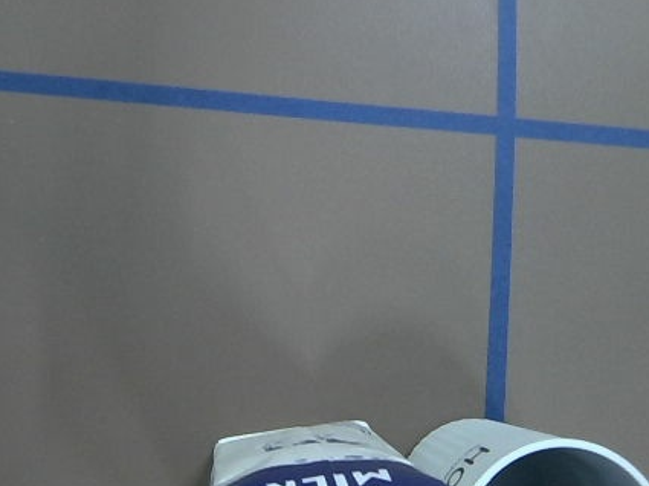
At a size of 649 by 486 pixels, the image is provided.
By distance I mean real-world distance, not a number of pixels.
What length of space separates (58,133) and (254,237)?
0.368 feet

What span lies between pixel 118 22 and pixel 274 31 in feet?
0.27

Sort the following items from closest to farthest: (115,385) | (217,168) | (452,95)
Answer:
(115,385), (217,168), (452,95)

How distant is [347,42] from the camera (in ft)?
1.27

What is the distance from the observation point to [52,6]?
36.7cm

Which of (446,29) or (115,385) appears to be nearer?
(115,385)

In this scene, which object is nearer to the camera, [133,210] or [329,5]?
[133,210]

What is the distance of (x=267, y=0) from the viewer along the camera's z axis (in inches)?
15.12

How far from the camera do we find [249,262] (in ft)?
1.19

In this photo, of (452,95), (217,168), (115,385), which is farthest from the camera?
(452,95)

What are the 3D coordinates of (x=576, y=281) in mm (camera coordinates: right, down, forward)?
(134, 21, 386)

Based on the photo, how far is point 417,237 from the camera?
377 mm

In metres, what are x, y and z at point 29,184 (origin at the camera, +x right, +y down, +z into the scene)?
(-0.148, -0.030, 0.351)

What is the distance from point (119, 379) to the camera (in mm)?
343

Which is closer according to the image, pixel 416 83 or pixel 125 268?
pixel 125 268

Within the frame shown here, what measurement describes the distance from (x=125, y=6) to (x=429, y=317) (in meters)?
0.23

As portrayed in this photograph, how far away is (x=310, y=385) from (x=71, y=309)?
12.5 cm

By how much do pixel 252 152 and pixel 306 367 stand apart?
0.12 meters

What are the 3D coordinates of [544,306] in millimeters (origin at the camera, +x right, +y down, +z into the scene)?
(116, 34, 381)

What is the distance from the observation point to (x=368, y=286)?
369mm

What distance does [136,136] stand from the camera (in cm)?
36.2

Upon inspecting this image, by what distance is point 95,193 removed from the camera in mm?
355

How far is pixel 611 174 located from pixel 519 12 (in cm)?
10.3
